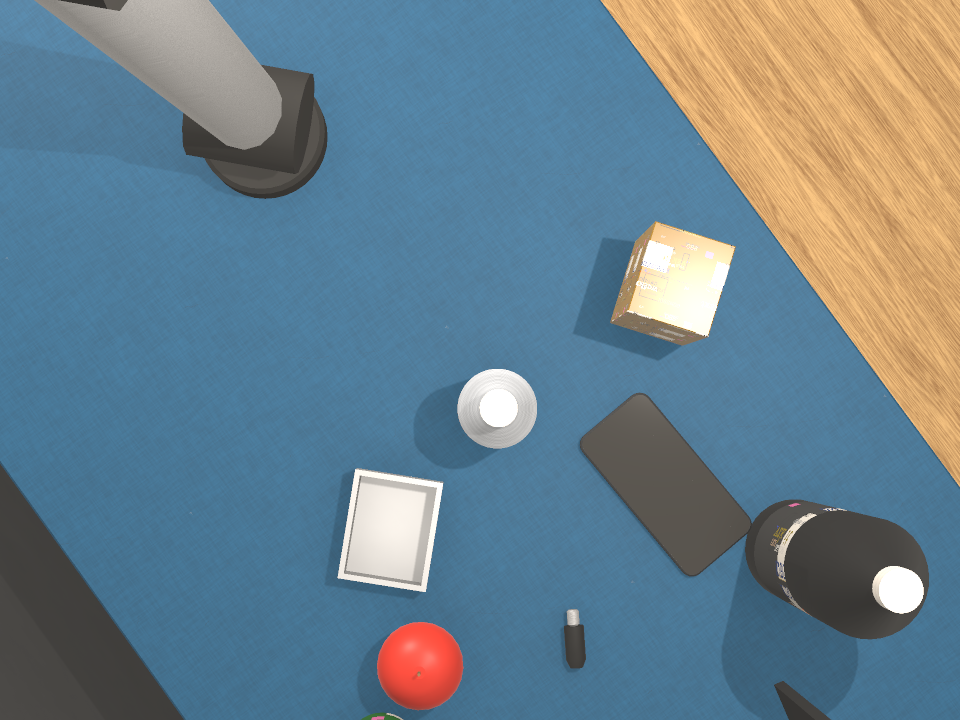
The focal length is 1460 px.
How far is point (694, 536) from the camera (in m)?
1.277
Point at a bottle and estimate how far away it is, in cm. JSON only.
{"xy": [497, 408], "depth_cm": 115.0}
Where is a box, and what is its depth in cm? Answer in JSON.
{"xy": [673, 284], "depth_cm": 115.8}
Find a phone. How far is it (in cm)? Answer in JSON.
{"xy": [665, 484], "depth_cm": 127.9}
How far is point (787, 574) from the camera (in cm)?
112.0
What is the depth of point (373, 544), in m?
1.279
